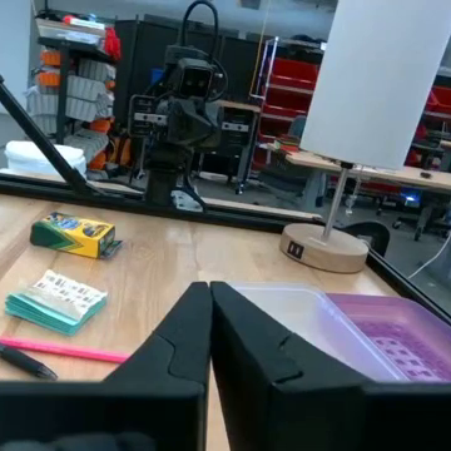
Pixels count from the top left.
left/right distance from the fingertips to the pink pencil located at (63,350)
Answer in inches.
It comes to 4.1 inches left.
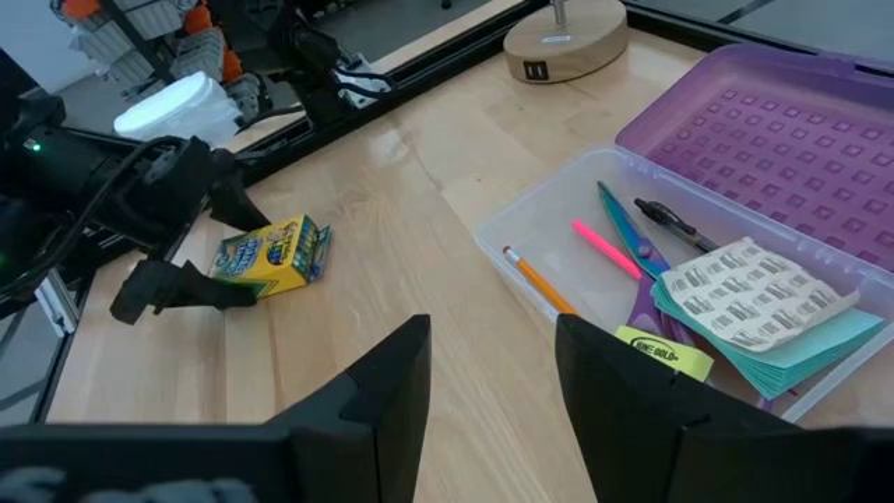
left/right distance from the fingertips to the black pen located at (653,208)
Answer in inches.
It comes to 5.3 inches right.
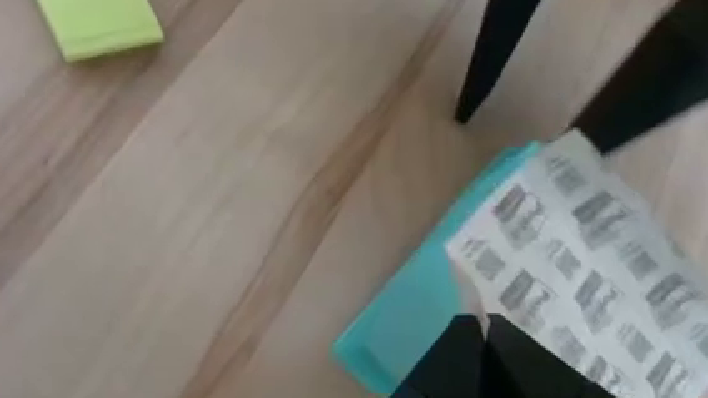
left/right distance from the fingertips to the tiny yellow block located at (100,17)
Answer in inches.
It comes to 3.1 inches left.
